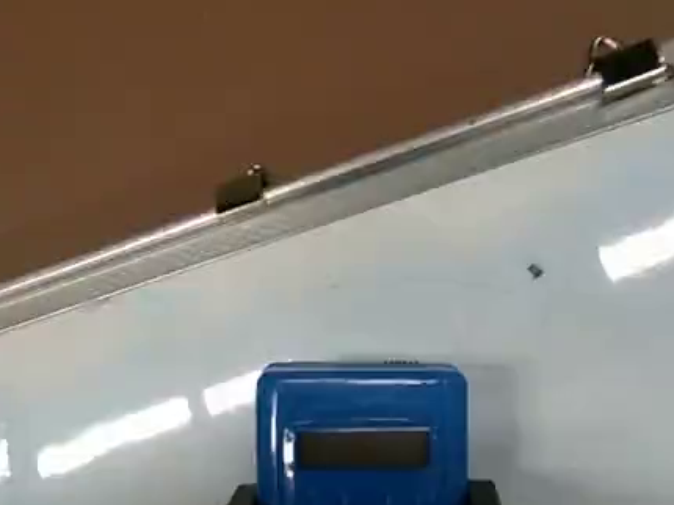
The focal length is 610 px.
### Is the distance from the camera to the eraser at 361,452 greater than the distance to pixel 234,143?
Nope

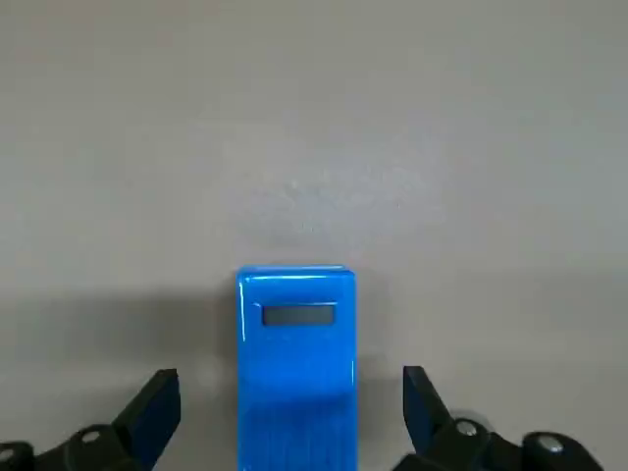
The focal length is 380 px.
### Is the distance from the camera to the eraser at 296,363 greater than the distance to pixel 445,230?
Nope

